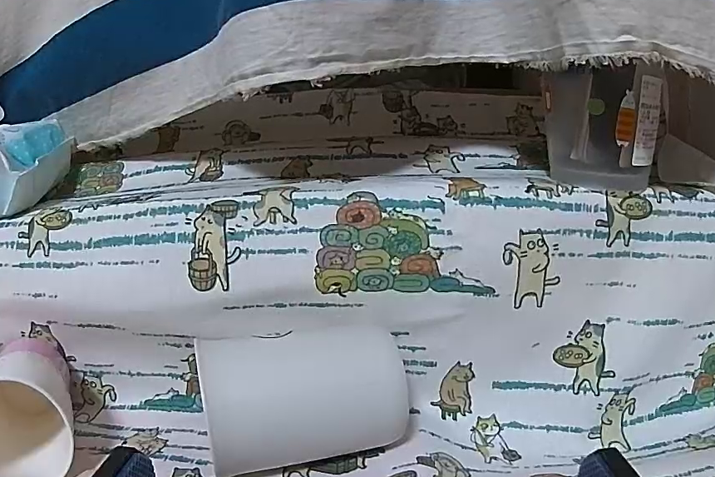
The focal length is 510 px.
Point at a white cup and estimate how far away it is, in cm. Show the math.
Location: (300, 396)
Endpoints: (203, 410), (405, 376)
Apparent size = √((405 - 203)² + (410 - 376)²) = 205 px
Actual size ≈ 10.9 cm
Distance from the camera = focal length · actual size / apparent size = 510 · 10.9 / 205 = 27.1 cm
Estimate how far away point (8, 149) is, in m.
0.300
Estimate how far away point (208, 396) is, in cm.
24.0
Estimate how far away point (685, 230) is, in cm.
30.8
